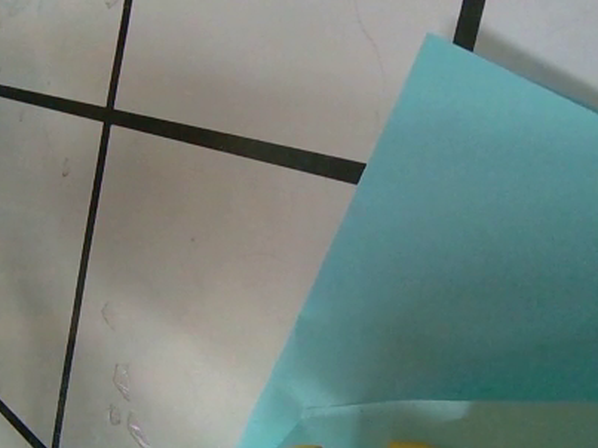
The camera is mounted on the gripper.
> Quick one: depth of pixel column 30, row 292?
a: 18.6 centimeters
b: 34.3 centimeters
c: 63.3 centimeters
a
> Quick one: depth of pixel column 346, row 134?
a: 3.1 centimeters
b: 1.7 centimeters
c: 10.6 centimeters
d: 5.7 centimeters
c
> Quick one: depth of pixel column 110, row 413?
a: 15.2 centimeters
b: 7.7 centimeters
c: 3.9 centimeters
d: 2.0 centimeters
a
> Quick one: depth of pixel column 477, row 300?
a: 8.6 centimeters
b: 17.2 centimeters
a
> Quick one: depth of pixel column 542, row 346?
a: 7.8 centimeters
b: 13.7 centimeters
a
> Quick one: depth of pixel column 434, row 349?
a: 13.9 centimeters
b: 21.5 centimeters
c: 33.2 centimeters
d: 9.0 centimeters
d
